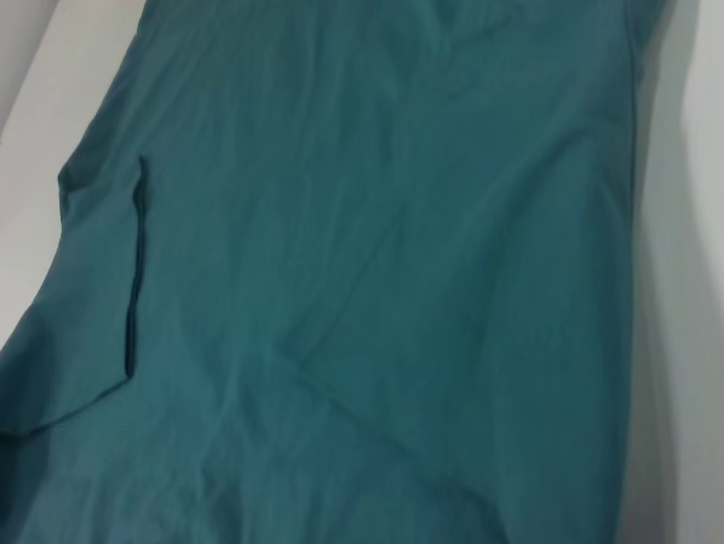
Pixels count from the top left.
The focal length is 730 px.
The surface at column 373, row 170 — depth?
~34.3 centimeters
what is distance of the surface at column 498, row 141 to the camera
~29.5 centimeters
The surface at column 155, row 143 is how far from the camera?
~53.7 centimeters
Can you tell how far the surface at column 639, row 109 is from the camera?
~26.5 centimeters
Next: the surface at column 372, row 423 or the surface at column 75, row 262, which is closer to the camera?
the surface at column 372, row 423
